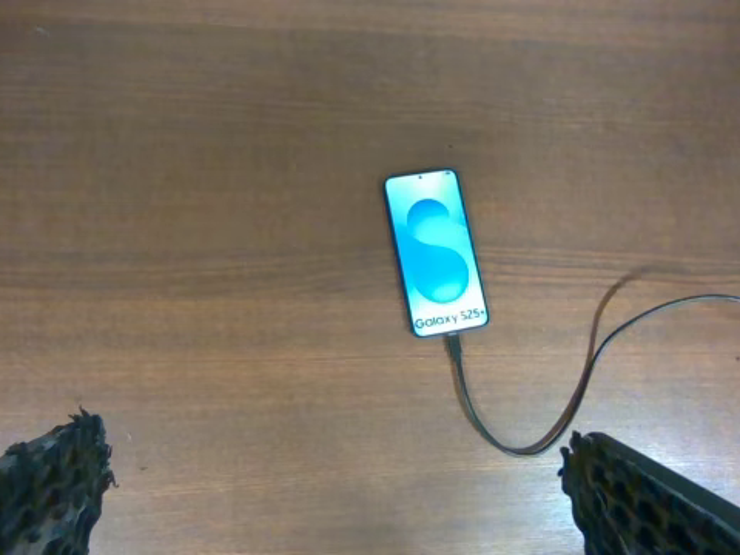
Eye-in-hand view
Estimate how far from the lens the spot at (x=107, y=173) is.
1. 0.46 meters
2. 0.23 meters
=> 1.
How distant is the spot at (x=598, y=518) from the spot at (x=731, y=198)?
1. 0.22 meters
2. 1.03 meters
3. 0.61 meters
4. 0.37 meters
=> 3.
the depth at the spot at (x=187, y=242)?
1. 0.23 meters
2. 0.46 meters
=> 2.
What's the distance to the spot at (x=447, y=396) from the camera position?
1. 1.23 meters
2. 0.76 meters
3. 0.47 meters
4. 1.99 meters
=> 3.
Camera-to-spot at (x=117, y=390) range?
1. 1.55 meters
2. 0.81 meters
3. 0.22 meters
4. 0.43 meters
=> 4.
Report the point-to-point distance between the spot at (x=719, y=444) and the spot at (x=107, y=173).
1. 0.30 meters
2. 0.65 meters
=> 2.
